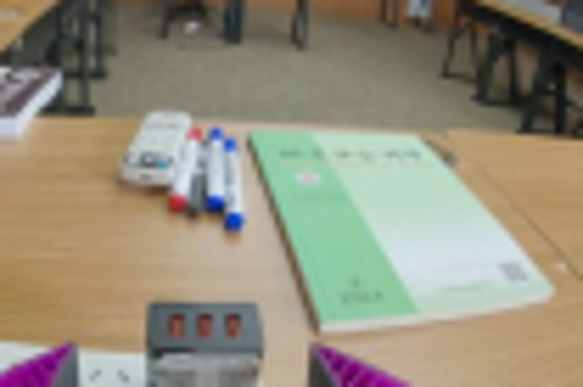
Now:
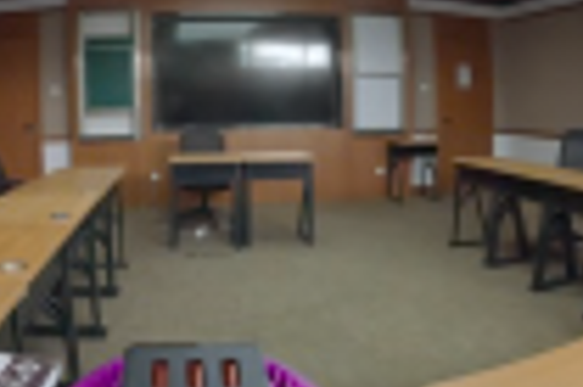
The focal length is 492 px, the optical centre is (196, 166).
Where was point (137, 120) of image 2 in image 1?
out of view
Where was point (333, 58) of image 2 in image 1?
out of view
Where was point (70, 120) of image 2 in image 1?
out of view
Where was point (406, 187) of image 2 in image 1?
[401, 15]
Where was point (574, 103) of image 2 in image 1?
out of view
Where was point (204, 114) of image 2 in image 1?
out of view
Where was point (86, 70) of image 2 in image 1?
out of view
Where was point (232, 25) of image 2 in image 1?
out of view
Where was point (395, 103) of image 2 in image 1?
out of view
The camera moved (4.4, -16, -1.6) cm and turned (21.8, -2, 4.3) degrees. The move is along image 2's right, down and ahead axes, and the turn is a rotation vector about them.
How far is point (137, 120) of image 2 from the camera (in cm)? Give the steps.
Match in image 1: out of view, so can't triangulate
Depth: about 572.8 cm
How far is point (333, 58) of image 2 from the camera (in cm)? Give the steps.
Match in image 1: out of view, so can't triangulate
Depth: about 580.9 cm
